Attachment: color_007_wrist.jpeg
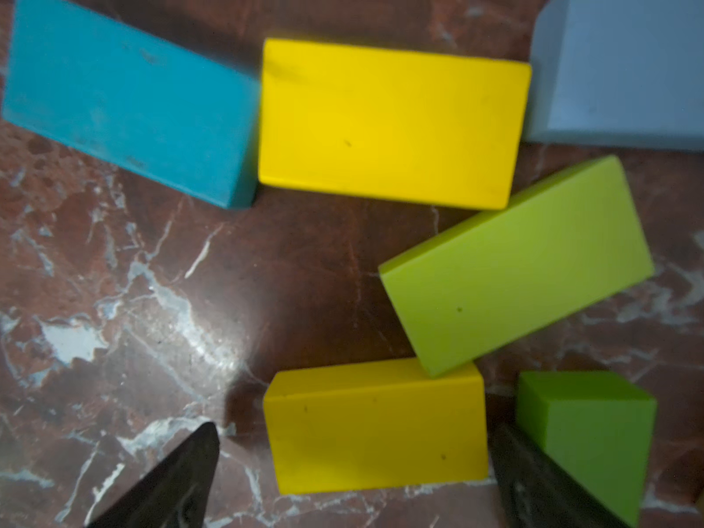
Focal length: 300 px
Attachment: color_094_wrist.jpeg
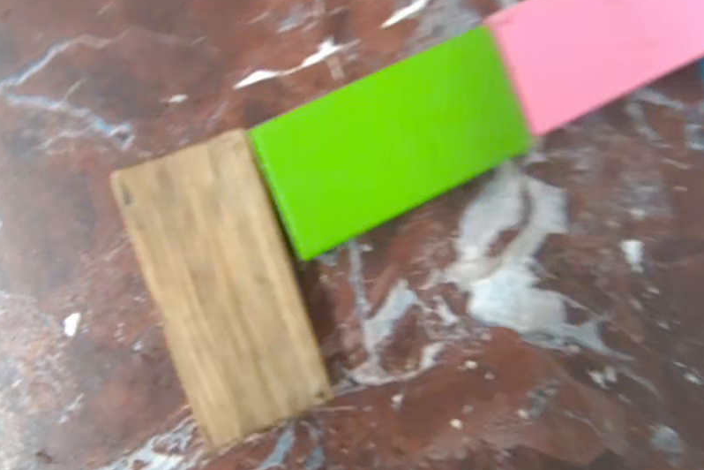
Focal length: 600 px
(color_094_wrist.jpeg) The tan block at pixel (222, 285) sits 0.128 m from the camera.
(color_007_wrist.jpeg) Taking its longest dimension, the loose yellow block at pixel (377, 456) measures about 0.060 m.
